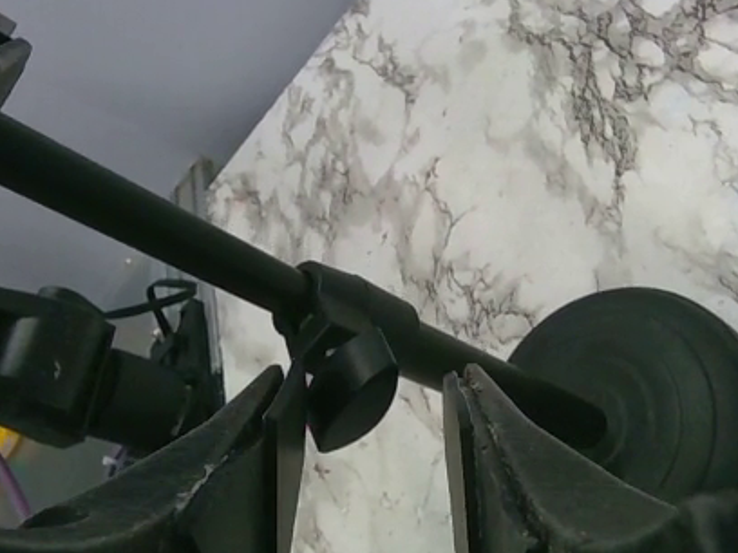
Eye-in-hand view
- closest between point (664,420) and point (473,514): point (473,514)
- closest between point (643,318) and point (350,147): point (643,318)
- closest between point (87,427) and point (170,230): point (170,230)
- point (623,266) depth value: 280 mm
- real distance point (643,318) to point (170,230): 173 mm
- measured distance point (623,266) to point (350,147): 258 mm
